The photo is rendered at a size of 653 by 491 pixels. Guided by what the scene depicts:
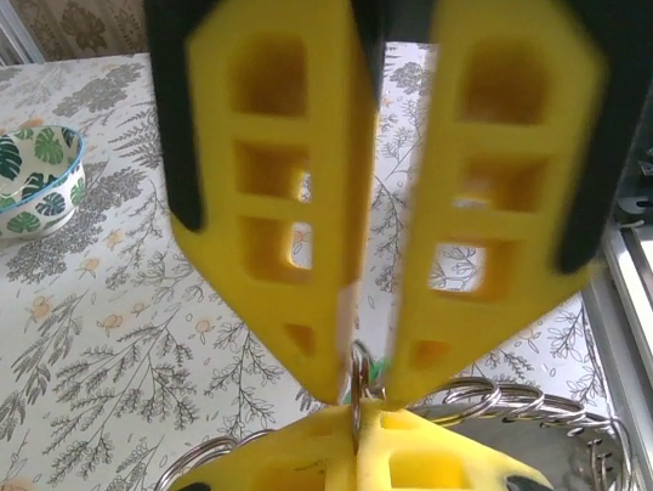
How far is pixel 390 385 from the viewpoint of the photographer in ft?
0.238

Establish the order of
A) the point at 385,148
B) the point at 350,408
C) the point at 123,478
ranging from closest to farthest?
the point at 350,408, the point at 123,478, the point at 385,148

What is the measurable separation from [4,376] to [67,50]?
0.609m

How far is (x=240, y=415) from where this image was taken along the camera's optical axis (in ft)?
0.871

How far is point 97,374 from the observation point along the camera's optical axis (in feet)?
0.987

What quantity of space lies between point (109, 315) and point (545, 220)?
332mm

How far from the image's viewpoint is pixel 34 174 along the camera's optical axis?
0.443m

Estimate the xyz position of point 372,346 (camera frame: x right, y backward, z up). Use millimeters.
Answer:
(27, -282, -61)

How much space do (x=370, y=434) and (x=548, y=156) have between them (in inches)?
1.97

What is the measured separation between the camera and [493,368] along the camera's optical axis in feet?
0.847

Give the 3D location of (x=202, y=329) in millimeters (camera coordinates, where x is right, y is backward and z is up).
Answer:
(-81, -312, -55)

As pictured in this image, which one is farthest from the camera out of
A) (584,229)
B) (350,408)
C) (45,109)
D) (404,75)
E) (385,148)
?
(45,109)

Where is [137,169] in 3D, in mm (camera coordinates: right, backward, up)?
(-179, -458, 72)

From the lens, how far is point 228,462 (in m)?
0.070

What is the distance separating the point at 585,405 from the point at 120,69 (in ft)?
2.121

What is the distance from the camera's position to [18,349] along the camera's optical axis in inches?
12.85

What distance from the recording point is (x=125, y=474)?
0.830ft

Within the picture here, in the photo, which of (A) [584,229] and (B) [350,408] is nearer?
(A) [584,229]

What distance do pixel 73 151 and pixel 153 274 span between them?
152 mm

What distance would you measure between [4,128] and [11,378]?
1.250 feet

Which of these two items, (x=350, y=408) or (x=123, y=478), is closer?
(x=350, y=408)

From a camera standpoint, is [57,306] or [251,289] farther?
[57,306]

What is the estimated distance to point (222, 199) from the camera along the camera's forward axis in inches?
2.64
